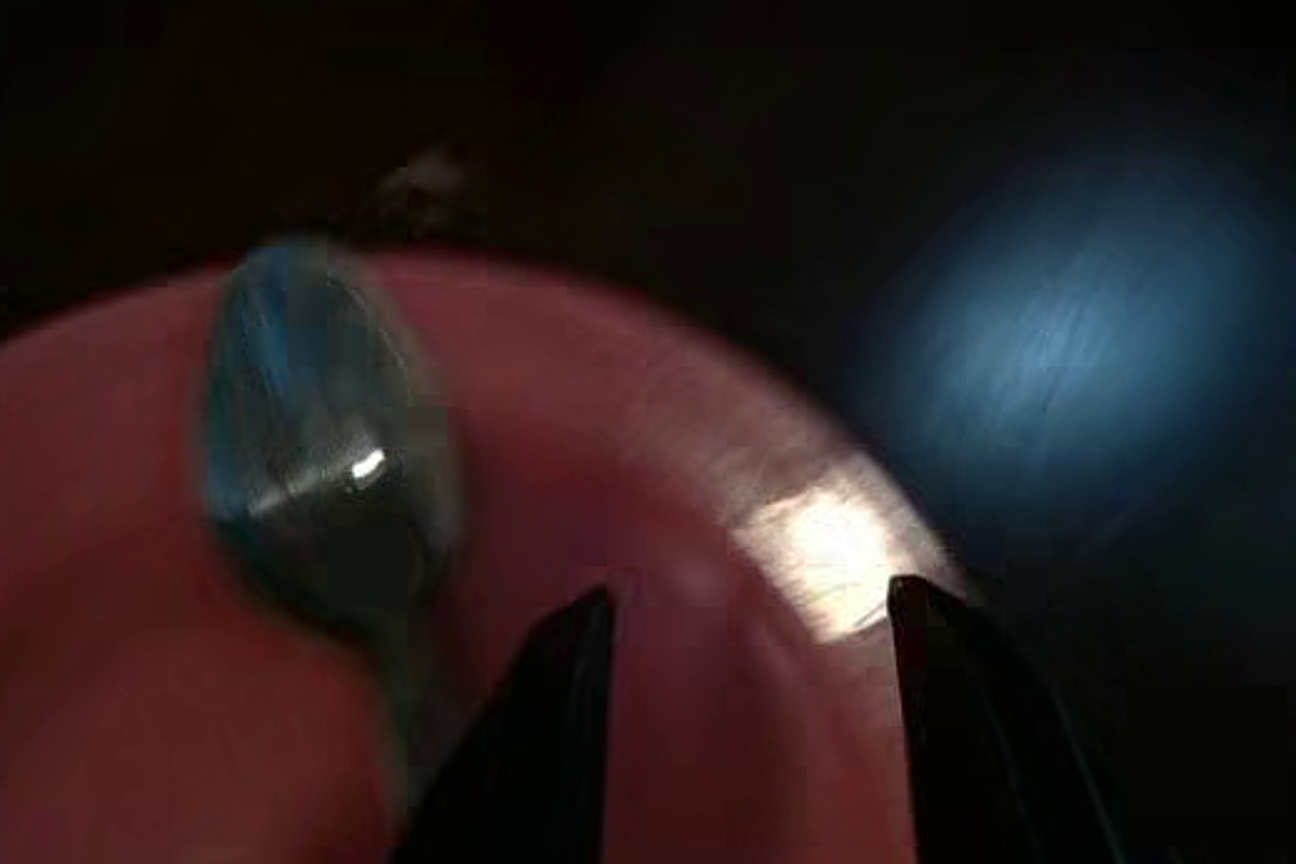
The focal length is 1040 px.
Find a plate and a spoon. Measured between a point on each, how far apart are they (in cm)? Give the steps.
Plate: pixel (123, 825), depth ≈ 14.9 cm
Spoon: pixel (333, 493), depth ≈ 15.1 cm
Gap across the image ≈ 5.6 cm
Depth gap = 15.1 - 14.9 = 0.2 cm
Straight-line distance = sqrt(gap across the image^2 + depth gap^2) = sqrt(5.6^2 + 0.2^2) = 5.6 cm
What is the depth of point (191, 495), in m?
0.158
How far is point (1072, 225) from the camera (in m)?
0.237
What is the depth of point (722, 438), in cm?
17.5
